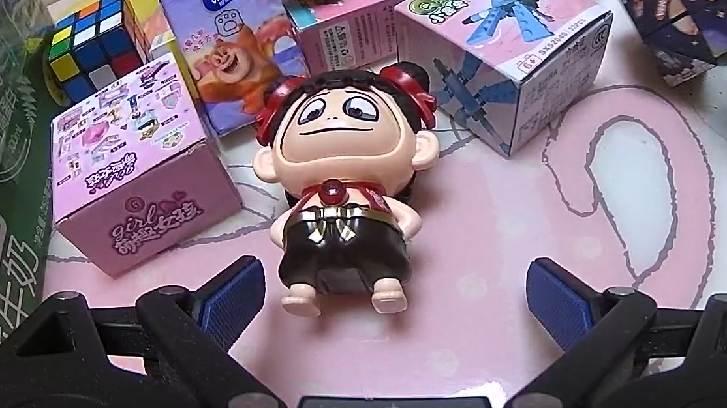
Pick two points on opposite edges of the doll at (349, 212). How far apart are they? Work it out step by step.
Physical span ≈ 7.3 cm
Opposite edges: (339, 70), (356, 292)
Apparent span = √((356 - 339)² + (292 - 70)²) = 223 px
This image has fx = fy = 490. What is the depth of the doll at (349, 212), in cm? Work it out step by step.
Distance = focal length · physical span / apparent span = 490 · 7.3 / 223 = 16.0 cm
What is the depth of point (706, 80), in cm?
20.9
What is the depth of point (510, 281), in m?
0.16
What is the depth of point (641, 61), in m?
0.22
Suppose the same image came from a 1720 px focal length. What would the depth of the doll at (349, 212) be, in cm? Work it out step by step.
Distance = focal length · physical span / apparent span = 1720 · 7.3 / 223 = 56.3 cm
